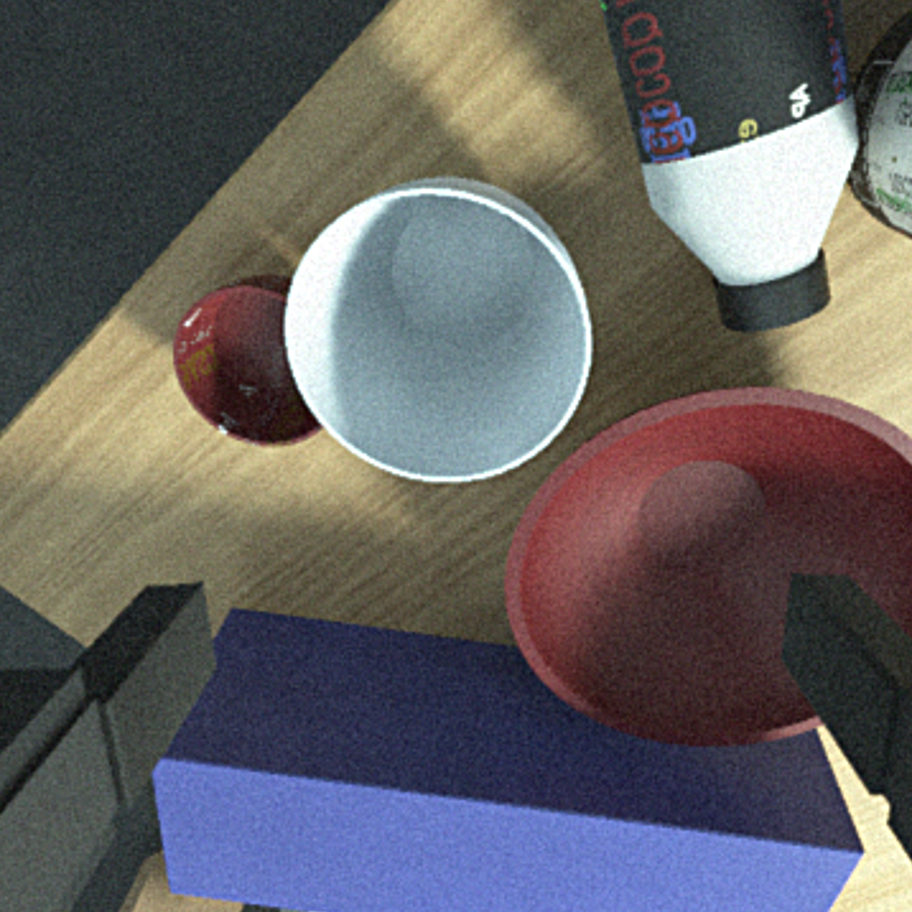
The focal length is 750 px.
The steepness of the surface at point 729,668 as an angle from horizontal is 47°.
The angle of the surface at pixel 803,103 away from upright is 69°.
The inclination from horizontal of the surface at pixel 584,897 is 0°.
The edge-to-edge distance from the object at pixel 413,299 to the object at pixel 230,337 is 0.9 cm.
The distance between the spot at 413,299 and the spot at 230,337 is 6.5 cm.
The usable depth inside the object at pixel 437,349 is 6.7 cm.
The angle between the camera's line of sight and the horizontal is 61°.
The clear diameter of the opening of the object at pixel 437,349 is 7.2 cm.
